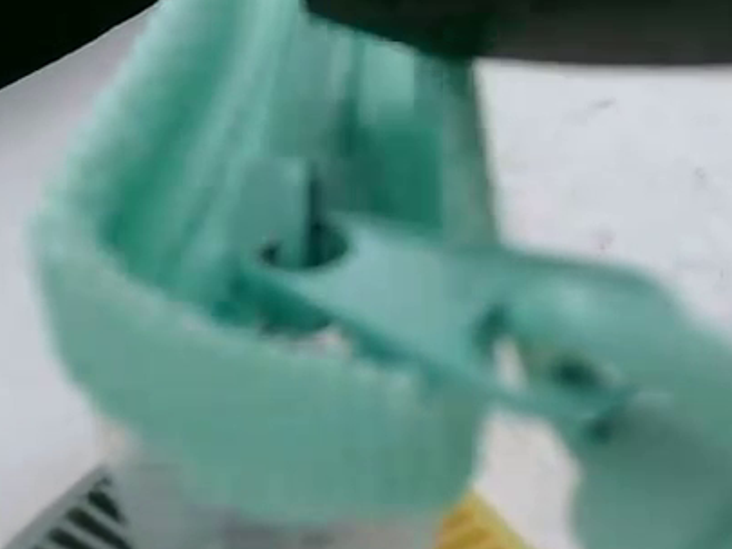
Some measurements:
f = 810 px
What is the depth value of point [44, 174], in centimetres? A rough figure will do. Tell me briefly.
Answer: Estimated at 42 cm.
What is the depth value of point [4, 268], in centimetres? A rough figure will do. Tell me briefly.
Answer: Estimated at 38 cm.
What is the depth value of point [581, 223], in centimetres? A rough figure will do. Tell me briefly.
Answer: Estimated at 32 cm.
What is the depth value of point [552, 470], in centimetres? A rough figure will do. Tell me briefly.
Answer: Estimated at 25 cm.
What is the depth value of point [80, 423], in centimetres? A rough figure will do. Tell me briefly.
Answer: Estimated at 31 cm.
